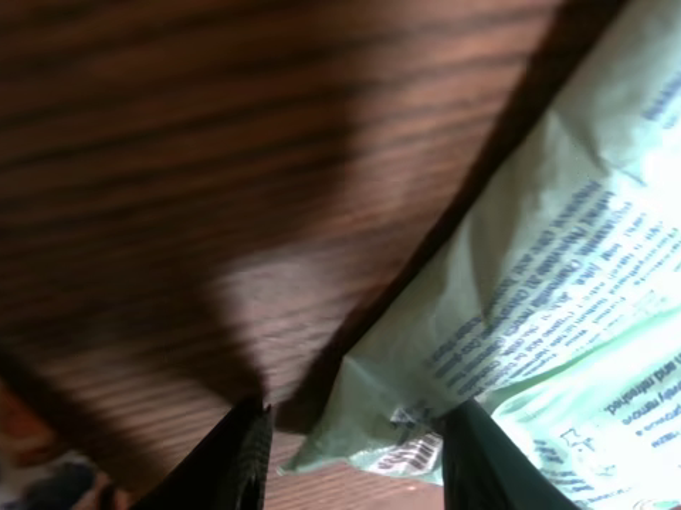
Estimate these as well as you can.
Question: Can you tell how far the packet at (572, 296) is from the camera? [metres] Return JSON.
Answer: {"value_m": 0.074}

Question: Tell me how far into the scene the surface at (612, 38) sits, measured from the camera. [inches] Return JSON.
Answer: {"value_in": 2.5}

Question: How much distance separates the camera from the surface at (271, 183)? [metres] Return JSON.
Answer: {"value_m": 0.071}

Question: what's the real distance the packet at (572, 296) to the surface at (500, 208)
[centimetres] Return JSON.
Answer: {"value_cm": 1.9}

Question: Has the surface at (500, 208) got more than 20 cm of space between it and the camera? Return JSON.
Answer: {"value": false}

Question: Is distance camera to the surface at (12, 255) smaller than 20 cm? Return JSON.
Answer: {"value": true}

